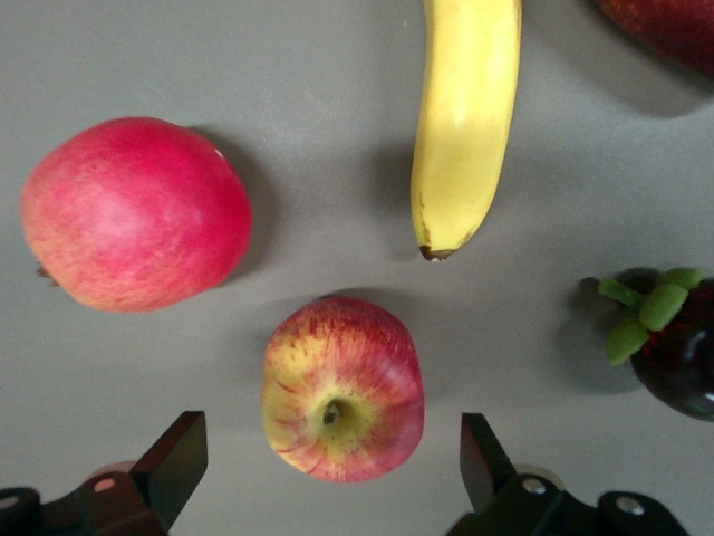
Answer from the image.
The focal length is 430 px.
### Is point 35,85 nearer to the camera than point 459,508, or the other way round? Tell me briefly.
Point 35,85.

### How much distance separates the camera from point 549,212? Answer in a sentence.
The camera is 205 mm from point 549,212.

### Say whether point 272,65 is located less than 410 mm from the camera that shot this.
yes

